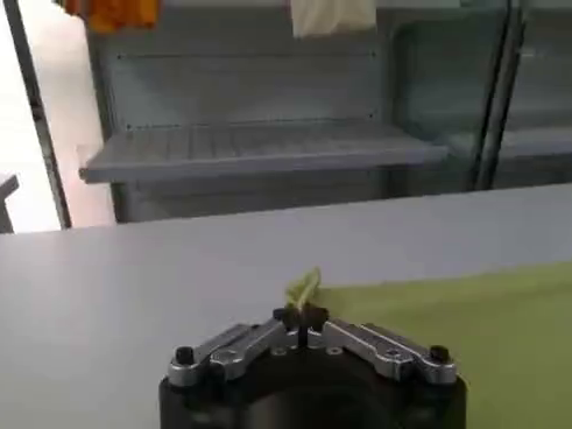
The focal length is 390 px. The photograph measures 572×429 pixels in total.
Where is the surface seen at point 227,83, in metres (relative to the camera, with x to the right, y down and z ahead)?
(-0.181, -0.404, 1.186)

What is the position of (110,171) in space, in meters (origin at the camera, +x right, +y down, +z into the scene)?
(-0.398, -0.096, 0.856)

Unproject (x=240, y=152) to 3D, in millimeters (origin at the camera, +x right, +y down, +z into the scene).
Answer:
(-116, -158, 976)

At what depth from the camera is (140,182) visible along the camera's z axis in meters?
1.21

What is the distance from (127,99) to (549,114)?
1.45m

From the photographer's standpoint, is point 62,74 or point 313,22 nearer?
point 313,22

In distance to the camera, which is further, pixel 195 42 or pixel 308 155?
pixel 195 42

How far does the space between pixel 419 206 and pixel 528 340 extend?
24.8 centimetres

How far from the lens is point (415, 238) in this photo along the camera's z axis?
0.40m

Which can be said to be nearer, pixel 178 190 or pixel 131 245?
pixel 131 245

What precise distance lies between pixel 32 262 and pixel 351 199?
1153 mm

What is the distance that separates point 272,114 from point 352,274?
1.00 m

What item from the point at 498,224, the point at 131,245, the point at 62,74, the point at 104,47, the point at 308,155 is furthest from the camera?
the point at 62,74

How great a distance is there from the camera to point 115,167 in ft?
2.81

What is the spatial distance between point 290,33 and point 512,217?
3.080 ft

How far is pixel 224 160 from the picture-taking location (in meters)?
0.90

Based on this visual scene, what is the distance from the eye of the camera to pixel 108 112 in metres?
1.14

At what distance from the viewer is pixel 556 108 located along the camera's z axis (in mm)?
1482

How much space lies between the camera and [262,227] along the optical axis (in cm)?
42.2

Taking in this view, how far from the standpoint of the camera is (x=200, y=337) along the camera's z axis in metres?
0.26

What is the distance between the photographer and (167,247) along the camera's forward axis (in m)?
0.38

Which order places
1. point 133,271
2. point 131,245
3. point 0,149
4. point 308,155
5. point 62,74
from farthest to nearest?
point 0,149 → point 62,74 → point 308,155 → point 131,245 → point 133,271

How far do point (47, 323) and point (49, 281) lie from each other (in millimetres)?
62
